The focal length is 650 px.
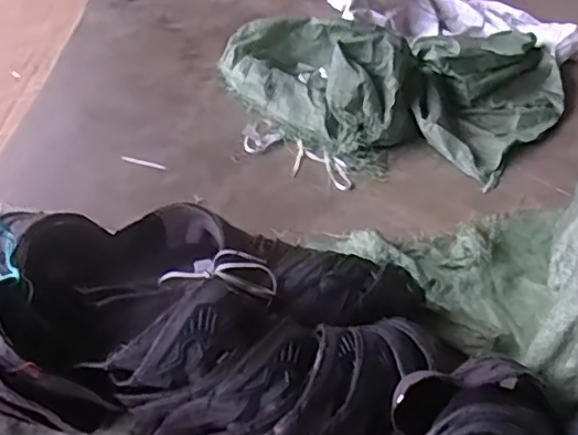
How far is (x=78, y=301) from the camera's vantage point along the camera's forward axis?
91.7cm

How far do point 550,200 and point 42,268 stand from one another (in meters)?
0.922

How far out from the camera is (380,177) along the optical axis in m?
1.350

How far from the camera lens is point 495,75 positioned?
1.503 m

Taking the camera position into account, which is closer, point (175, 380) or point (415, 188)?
point (175, 380)

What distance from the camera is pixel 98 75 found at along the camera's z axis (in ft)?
5.514

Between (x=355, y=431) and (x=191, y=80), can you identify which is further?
(x=191, y=80)

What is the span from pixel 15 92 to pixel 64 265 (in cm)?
97.1

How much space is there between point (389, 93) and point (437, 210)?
27.7cm

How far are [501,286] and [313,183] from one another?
0.428m

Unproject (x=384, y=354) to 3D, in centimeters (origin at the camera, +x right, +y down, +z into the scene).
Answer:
(11.6, 16.7, 78.8)

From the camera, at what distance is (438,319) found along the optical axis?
0.972m

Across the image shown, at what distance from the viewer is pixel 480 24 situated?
1889 millimetres

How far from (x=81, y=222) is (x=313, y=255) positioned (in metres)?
0.348

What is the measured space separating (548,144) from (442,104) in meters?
0.246

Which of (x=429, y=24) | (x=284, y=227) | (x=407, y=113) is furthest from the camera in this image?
(x=429, y=24)

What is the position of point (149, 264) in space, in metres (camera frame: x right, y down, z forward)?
(-0.212, 0.071, 0.984)

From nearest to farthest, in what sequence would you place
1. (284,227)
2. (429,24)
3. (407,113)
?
(284,227), (407,113), (429,24)

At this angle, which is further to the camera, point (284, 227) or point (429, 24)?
point (429, 24)

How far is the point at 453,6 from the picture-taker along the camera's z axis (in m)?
1.927

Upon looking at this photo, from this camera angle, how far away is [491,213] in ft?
3.921

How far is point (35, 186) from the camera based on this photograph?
1395mm

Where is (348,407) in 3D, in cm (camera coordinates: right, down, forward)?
(6.7, 21.7, 73.9)
